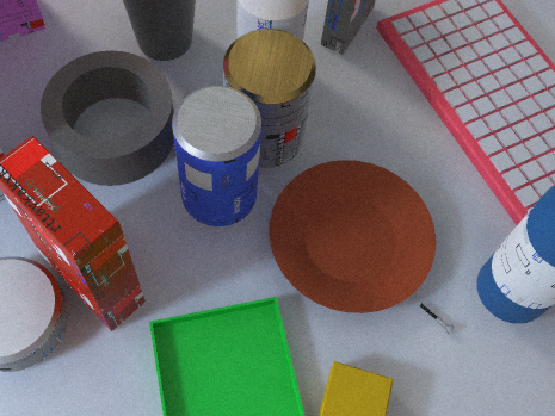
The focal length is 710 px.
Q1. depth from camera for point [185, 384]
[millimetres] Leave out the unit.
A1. 554

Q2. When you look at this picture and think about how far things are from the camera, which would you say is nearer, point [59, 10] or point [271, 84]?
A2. point [271, 84]

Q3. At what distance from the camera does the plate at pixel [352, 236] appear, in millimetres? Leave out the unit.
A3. 616

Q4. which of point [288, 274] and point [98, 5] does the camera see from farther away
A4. point [98, 5]

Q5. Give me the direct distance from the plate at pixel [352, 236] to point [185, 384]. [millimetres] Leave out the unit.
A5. 186

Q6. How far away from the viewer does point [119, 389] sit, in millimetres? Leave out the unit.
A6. 552

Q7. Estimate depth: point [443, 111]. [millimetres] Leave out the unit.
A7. 668

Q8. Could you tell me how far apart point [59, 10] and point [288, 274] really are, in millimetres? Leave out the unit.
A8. 366

